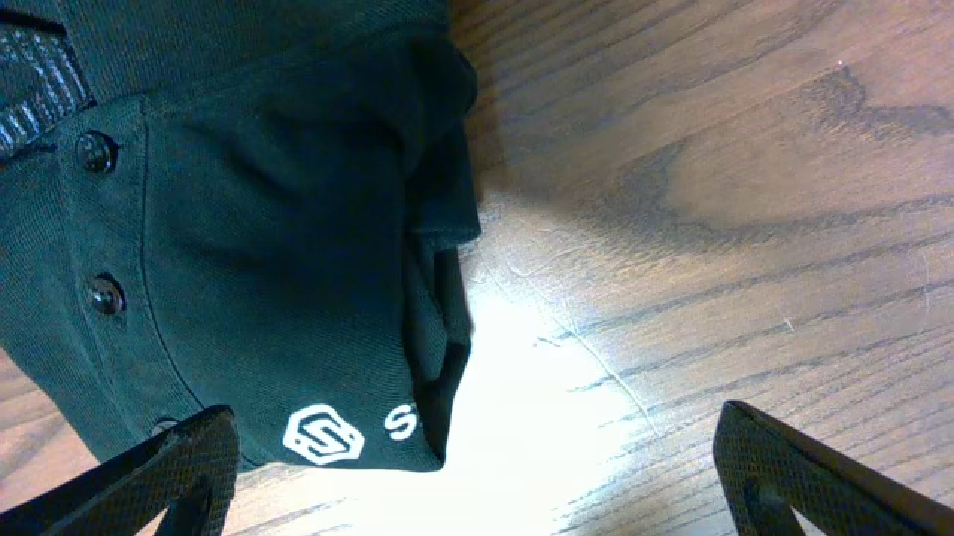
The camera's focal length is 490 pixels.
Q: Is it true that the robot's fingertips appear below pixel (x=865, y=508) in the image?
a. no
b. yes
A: a. no
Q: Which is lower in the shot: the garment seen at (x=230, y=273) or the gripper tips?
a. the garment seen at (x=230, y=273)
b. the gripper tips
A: b. the gripper tips
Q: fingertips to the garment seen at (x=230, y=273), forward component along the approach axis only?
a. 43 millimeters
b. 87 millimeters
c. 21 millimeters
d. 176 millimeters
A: a. 43 millimeters
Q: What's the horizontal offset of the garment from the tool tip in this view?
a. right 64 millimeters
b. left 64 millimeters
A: b. left 64 millimeters
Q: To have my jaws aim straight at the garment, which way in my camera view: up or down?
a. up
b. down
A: a. up
